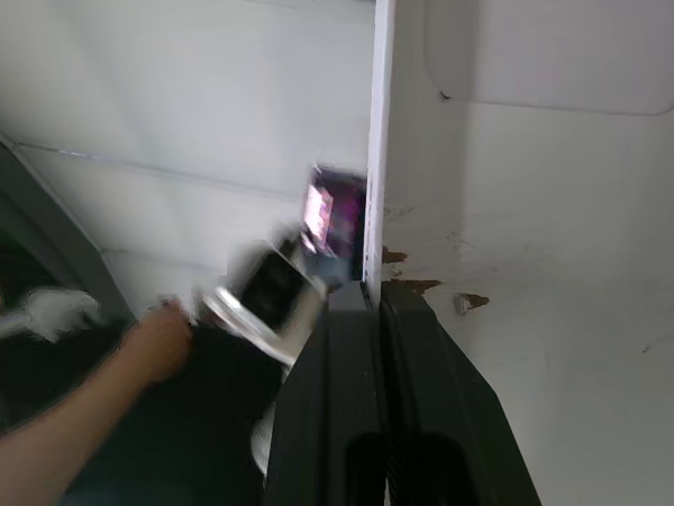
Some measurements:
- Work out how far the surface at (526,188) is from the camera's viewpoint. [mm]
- About 118 millimeters.
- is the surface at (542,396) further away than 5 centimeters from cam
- yes
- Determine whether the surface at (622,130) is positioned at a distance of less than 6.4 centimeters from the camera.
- no
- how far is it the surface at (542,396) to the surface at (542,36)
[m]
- Roughly 0.098 meters.
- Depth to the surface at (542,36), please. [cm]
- Maybe 12.2 centimeters.
